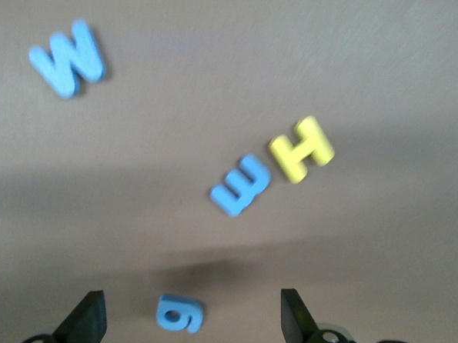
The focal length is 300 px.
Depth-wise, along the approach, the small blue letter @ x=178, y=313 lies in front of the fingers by 54 millimeters.
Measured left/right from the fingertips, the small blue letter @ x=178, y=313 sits 15 millimeters left.
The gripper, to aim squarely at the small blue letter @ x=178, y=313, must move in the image down.
